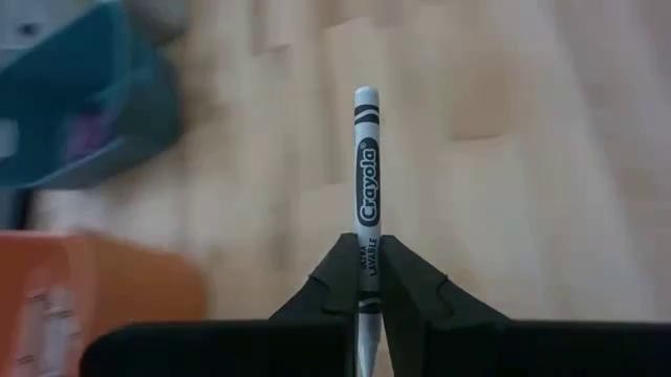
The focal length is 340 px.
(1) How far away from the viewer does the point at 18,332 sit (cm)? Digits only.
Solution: 35.9
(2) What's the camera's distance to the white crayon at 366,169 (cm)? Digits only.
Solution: 10.8
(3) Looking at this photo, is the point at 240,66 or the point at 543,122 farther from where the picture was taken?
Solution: point at 240,66
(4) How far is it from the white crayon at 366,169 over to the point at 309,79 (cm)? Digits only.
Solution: 23.2
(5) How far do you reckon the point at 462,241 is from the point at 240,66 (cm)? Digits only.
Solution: 27.5
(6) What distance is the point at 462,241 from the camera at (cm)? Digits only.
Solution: 23.6
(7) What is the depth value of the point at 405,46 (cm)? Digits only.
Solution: 28.8
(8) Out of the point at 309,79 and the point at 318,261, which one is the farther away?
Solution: point at 309,79
